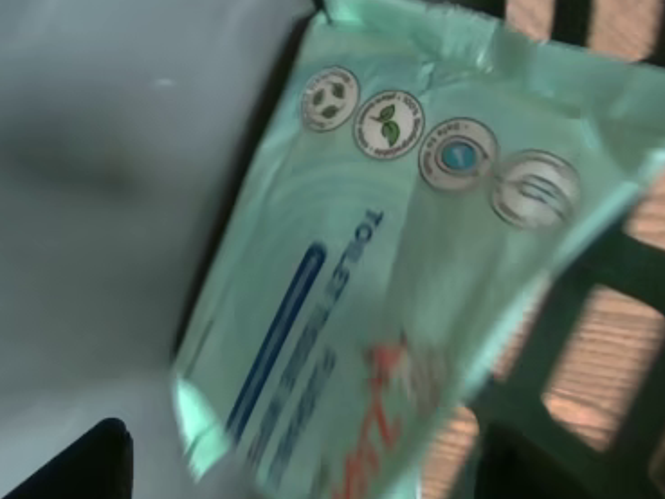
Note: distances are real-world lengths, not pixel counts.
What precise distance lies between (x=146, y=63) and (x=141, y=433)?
11.0cm

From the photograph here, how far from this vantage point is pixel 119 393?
0.170m

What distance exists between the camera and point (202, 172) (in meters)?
0.159

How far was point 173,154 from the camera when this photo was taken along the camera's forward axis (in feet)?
0.505

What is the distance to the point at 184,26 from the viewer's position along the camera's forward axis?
0.476 feet

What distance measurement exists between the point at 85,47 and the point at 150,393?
0.100 meters

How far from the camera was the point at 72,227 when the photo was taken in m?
0.148

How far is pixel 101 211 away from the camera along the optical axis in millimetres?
150

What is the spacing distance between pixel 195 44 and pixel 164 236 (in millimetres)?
52

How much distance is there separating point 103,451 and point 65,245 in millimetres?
82

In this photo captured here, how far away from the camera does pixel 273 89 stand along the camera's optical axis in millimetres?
161

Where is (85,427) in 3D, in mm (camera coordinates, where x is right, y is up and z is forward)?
(-72, -52, 167)

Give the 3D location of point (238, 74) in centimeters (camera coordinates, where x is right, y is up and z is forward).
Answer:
(-2.5, 4.7, 15.5)

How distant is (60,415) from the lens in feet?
0.533

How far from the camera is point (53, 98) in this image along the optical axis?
0.447 feet

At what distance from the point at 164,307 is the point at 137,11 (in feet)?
0.262

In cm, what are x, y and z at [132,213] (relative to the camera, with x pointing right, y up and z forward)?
(-5.4, 1.0, 15.4)
